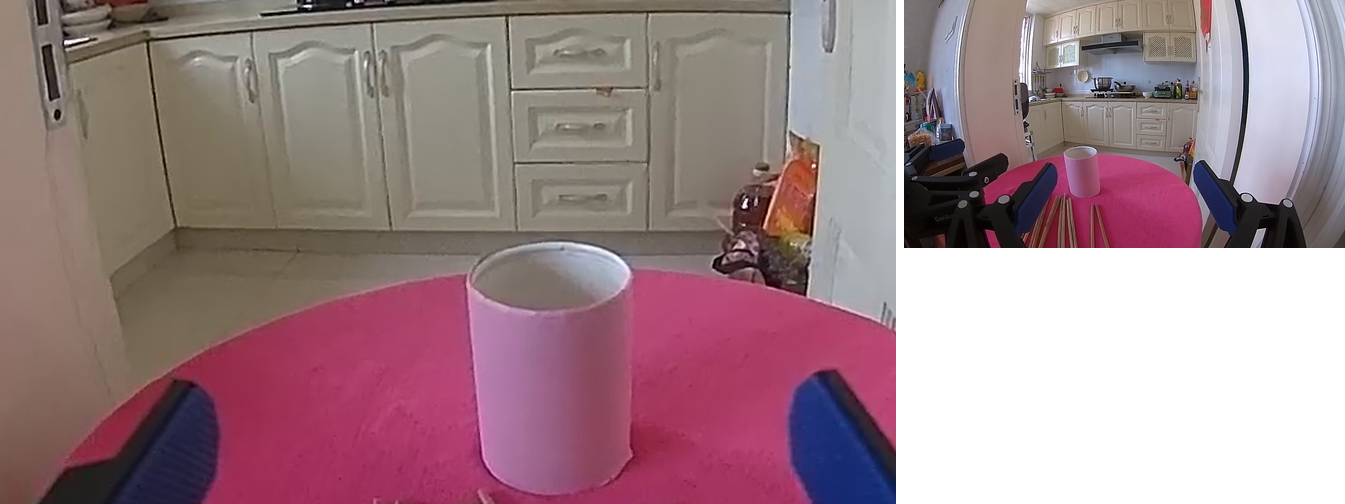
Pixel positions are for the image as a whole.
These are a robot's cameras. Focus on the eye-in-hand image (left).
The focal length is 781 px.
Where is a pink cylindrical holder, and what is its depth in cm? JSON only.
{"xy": [551, 368], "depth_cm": 34.2}
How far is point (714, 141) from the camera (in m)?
2.194
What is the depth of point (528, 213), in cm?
233.8
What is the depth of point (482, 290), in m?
0.370
